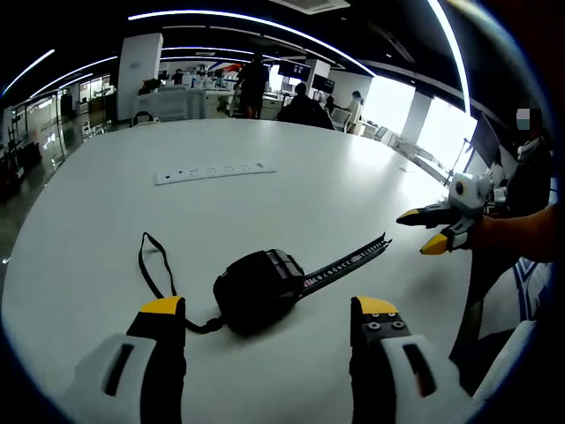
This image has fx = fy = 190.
Query: is point (304,129) further away than 50 centimeters from cam
Answer yes or no.
Result: Yes
Query: Who is nearer to the camera, point (194,71) or point (338,266)?
Result: point (338,266)
Query: Find the distance between point (214,265) and the camera. Give it in cm. Digits only.
Result: 22.8
Query: Estimate depth: point (129,143). Give it in cm. Digits only.
Result: 47.4
